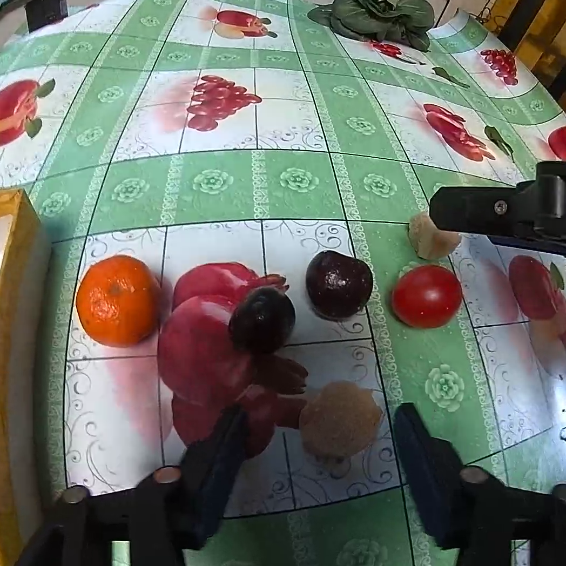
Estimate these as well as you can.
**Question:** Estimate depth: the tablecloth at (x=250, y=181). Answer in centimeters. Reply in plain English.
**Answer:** The camera sees the tablecloth at a depth of 17.3 cm.

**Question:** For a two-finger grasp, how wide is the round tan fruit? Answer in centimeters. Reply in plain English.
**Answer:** The estimated width of the round tan fruit is 3.2 cm.

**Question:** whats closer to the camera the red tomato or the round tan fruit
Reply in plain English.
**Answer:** Between the red tomato and the round tan fruit, the one that comes first in depth is the round tan fruit.

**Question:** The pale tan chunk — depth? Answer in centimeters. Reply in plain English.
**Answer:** The distance from the camera to the pale tan chunk comes out to 16.3 cm.

